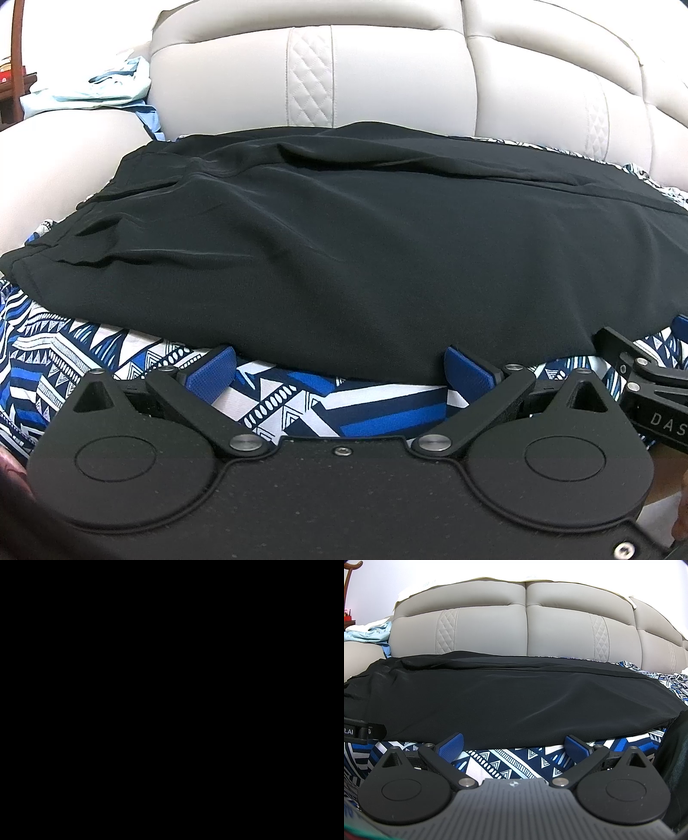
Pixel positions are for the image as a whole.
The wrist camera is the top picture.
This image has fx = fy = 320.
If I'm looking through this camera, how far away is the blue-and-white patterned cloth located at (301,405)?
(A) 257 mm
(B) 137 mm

B

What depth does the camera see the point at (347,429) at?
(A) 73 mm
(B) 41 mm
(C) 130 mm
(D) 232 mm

C

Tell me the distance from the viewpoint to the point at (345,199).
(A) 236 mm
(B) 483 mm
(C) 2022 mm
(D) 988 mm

A

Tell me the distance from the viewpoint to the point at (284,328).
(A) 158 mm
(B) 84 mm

A

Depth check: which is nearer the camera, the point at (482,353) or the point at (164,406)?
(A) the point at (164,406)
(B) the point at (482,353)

A

